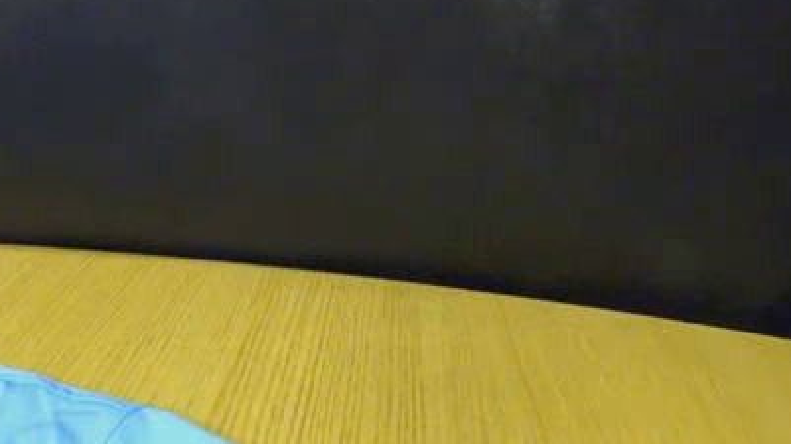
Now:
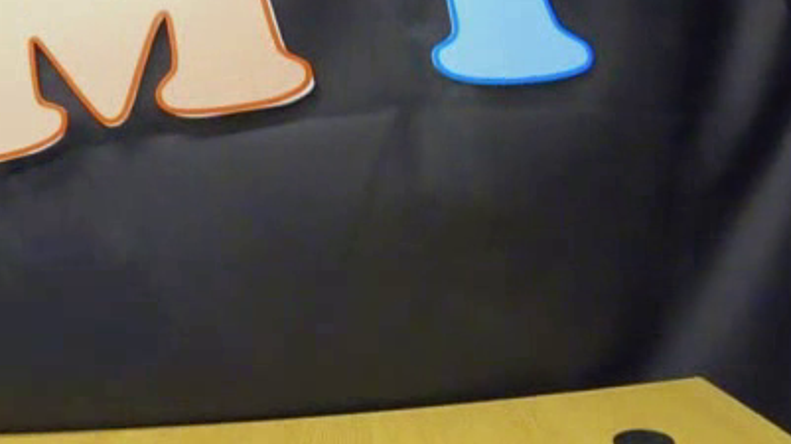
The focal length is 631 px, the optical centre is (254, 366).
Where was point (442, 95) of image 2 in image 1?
out of view
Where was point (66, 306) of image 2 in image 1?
out of view
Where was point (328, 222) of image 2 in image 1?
out of view
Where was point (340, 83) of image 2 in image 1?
out of view
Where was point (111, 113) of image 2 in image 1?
out of view
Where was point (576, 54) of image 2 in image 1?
out of view
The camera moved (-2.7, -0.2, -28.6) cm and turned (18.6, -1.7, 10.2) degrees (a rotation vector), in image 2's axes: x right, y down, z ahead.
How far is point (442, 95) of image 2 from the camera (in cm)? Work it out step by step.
Same point in image 1: out of view, so can't triangulate
Depth ≈ 50.6 cm
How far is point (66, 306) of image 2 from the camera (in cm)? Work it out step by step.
Same point in image 1: out of view, so can't triangulate
Depth ≈ 61.3 cm
